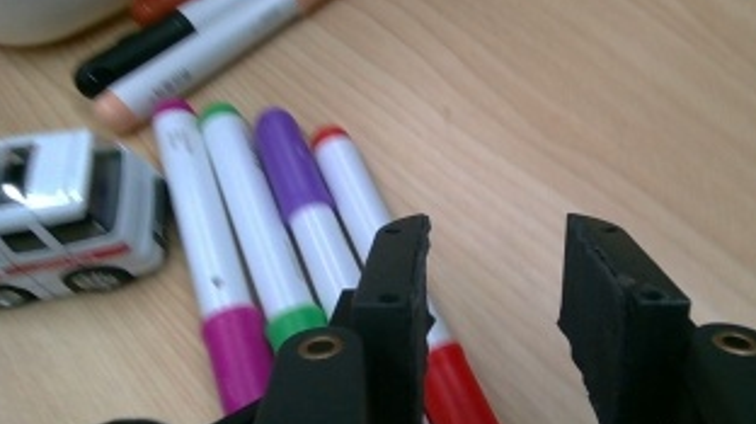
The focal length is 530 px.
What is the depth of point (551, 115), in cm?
21.2
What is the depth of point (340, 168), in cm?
17.8
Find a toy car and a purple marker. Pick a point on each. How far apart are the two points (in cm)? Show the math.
Toy car: pixel (52, 231), depth ≈ 14.2 cm
Purple marker: pixel (304, 202), depth ≈ 17.0 cm
Difference across the image ≈ 6.1 cm
Depth difference = 17.0 - 14.2 = 2.8 cm
Distance = √(difference across the image² + depth difference²) = √(6.1² + 2.8²) = 6.7 cm
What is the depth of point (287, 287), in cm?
15.8
